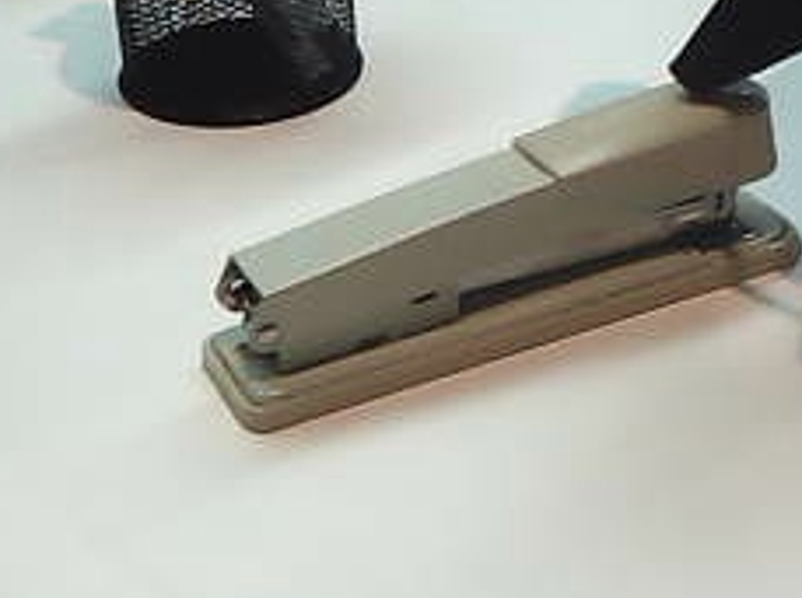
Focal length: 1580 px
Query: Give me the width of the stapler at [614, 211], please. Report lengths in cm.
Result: About 4.7 cm, judging by the image.
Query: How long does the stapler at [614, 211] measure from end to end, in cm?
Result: around 15.2 cm
